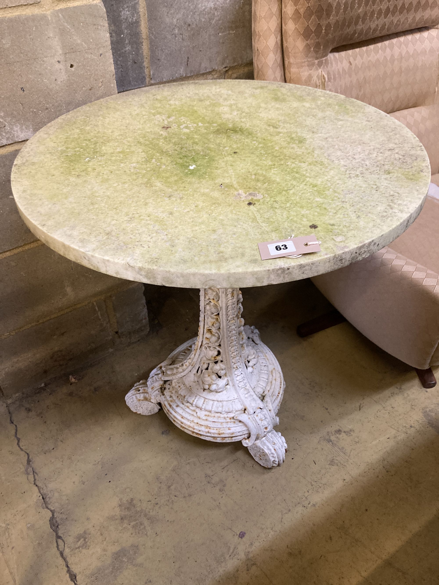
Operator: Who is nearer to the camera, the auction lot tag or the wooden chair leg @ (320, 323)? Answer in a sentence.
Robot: Looking at the auction lot tag and the wooden chair leg @ (320, 323), the camera sits closer to the auction lot tag.
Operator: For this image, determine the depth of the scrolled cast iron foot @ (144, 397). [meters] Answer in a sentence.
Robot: The camera is separated from the scrolled cast iron foot @ (144, 397) by 1.56 m.
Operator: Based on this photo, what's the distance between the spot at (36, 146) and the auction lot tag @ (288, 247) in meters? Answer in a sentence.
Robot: The distance separating the spot at (36, 146) and the auction lot tag @ (288, 247) is roughly 0.54 m.
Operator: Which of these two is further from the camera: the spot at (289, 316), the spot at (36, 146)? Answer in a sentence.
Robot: Comparing the spot at (36, 146) and the spot at (289, 316), the more distant object is the spot at (289, 316).
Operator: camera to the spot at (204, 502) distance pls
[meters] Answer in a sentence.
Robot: Relative to the camera, the spot at (204, 502) sits at a depth of 1.43 m.
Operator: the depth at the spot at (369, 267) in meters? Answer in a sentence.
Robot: The camera is separated from the spot at (369, 267) by 1.49 m.
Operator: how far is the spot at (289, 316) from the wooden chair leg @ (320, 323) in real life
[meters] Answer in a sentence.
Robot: The direct distance between the wooden chair leg @ (320, 323) and the spot at (289, 316) works out to 0.10 m.
